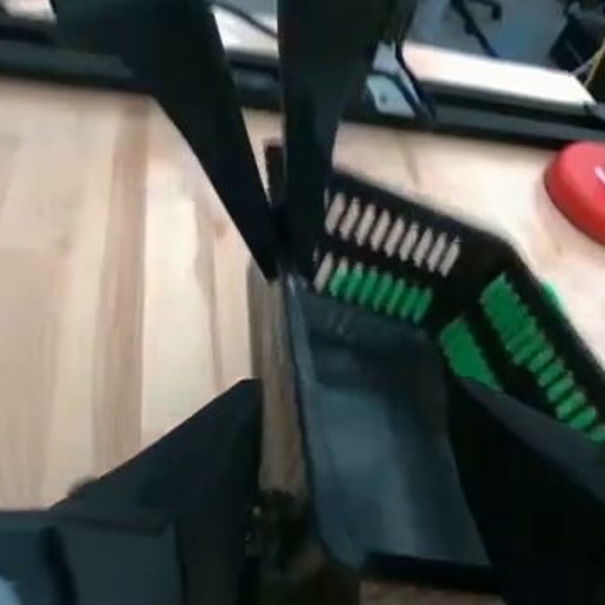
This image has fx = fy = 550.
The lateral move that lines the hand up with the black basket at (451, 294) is 2 in right.
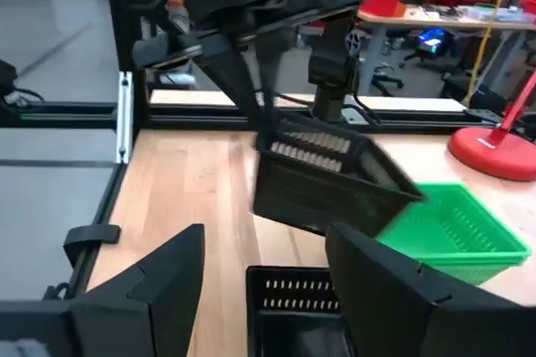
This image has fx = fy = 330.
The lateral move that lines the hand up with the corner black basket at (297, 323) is 2 in right.
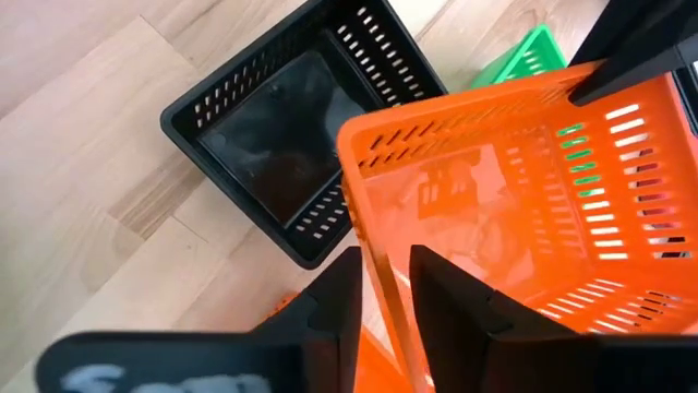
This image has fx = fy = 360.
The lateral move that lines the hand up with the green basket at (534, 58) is 6 in right.
